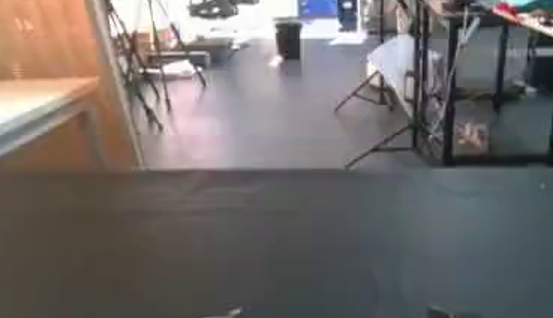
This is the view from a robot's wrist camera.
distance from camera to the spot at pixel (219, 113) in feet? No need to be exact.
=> Around 13 ft.
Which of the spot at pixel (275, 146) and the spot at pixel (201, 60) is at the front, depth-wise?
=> The spot at pixel (275, 146).
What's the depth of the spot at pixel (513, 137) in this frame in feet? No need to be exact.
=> Around 9 ft.
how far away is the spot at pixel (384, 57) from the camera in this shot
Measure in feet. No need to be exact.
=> Around 11 ft.
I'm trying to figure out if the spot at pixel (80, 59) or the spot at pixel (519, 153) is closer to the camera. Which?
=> The spot at pixel (80, 59).
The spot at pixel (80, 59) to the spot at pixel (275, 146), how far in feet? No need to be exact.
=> Around 6 ft.
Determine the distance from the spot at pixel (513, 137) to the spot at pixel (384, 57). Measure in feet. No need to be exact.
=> Around 3 ft.
